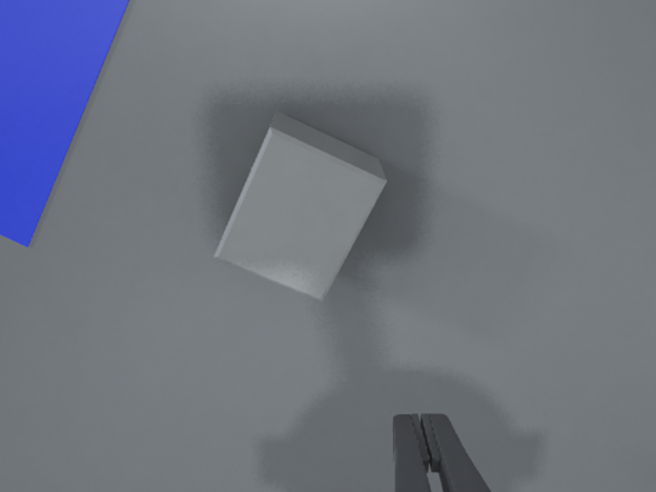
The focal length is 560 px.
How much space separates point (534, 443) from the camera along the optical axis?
0.577ft

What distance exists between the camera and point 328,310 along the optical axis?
0.511 feet

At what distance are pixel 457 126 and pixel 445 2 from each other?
0.093 feet

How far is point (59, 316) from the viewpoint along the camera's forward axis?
0.155 meters

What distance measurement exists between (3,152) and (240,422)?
0.099 m

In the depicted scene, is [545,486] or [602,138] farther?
[545,486]

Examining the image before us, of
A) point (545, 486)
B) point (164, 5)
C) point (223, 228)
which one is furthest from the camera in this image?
point (545, 486)

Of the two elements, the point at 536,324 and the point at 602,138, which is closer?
the point at 602,138

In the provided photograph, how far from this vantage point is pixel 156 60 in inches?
5.08

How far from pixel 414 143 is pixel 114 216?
0.259 ft

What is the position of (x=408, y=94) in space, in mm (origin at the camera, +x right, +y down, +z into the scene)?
(19, -36, 133)

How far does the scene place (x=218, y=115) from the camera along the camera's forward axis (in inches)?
5.28

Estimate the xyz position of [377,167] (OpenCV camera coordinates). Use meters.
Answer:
(0.012, -0.018, 0.128)

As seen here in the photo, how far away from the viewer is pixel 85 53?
128 mm

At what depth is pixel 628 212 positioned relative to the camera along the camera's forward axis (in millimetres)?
145

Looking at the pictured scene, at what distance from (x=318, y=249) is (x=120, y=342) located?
0.234ft

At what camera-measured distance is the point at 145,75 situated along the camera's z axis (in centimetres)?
13.0
